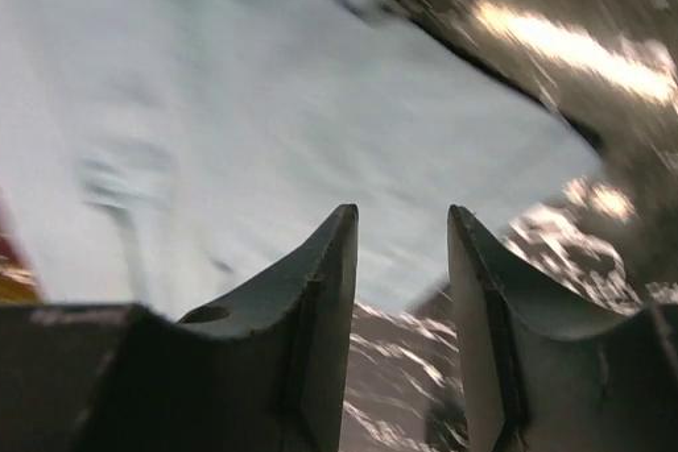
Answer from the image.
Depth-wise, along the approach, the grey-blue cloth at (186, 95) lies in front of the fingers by 4 in.
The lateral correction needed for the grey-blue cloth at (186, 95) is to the left.
